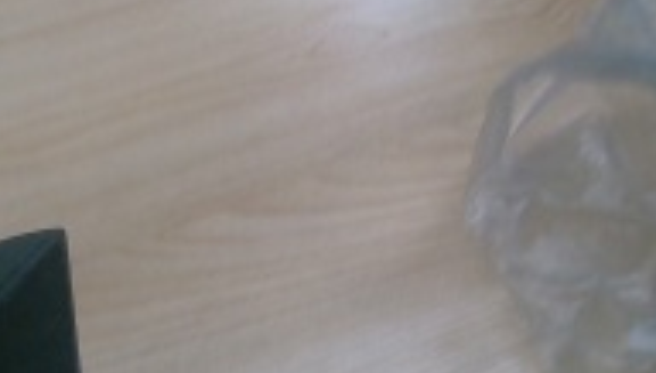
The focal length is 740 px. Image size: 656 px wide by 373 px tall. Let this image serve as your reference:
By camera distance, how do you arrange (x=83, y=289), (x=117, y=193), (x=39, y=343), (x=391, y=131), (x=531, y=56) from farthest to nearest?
(x=531, y=56) → (x=391, y=131) → (x=117, y=193) → (x=83, y=289) → (x=39, y=343)

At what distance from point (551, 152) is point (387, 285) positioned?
78 mm

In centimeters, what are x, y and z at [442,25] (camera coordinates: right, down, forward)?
(4.3, -6.1, 28.5)

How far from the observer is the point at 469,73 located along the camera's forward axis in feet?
0.888

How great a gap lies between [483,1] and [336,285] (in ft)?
0.468

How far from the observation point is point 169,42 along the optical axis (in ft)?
0.875

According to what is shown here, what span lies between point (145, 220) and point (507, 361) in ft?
0.367

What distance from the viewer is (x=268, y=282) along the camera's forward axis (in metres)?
0.212

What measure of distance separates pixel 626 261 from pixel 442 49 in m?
0.103

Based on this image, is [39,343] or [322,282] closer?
[39,343]

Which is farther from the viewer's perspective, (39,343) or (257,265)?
(257,265)

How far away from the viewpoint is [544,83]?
267 mm

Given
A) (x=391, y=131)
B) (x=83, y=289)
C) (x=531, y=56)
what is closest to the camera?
(x=83, y=289)

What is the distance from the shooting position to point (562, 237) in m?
0.229

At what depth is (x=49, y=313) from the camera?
0.086m

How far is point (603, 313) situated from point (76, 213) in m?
0.157

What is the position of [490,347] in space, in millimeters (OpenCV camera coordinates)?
(45, 45, 205)

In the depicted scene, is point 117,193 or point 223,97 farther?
point 223,97

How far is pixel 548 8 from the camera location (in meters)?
0.297

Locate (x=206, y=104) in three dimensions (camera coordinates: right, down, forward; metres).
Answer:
(-0.041, -0.027, 0.251)

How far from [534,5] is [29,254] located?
0.834 feet

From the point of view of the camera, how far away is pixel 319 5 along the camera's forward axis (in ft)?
0.939

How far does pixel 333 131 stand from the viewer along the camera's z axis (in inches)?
9.76
